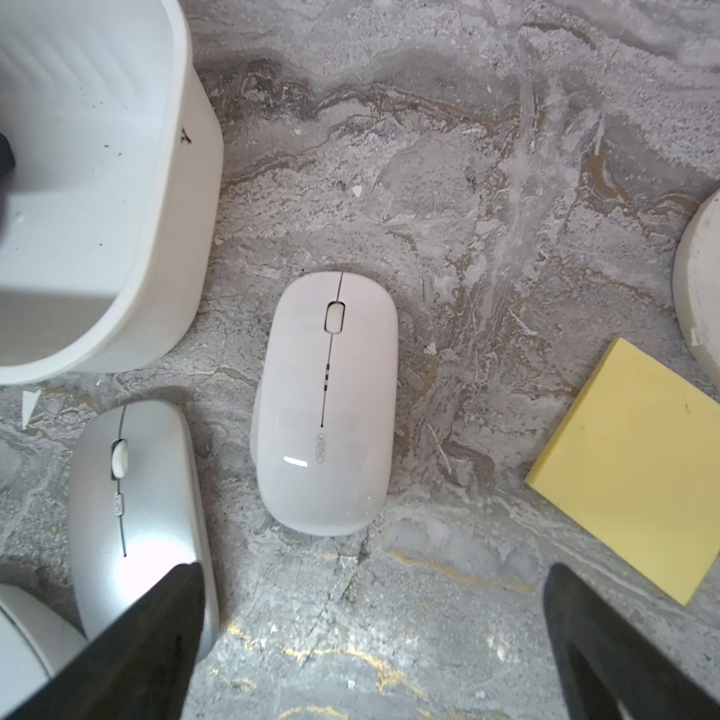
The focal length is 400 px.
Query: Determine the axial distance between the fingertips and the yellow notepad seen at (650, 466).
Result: 7.4 centimeters
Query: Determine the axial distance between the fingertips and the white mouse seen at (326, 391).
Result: 8.0 centimeters
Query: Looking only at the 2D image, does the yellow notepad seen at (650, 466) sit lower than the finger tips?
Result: No
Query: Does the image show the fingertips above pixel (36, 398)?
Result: No
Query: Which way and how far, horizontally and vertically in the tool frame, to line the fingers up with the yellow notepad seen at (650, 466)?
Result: Right by 11.9 centimeters and down by 3.0 centimeters
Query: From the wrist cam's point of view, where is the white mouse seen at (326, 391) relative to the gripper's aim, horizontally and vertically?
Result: Left by 2.1 centimeters and up by 0.1 centimeters
